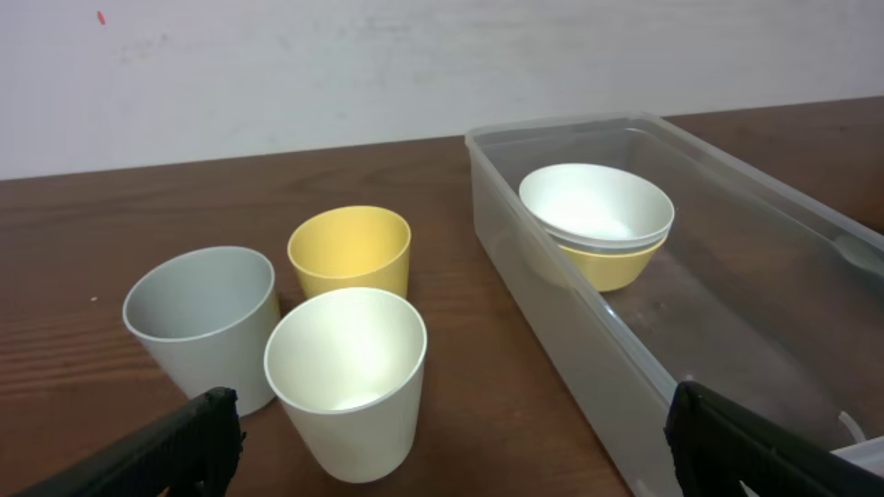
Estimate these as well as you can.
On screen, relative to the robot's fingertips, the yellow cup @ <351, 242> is higher.
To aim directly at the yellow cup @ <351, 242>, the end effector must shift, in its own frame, down.
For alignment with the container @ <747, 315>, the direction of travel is right.
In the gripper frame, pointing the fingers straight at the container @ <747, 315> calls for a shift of 0.231 m to the right and 0.122 m down.
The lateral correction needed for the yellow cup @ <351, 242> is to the left.
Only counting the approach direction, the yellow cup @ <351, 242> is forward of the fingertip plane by 0.215 m.
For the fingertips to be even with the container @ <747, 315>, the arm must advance 0.212 m.
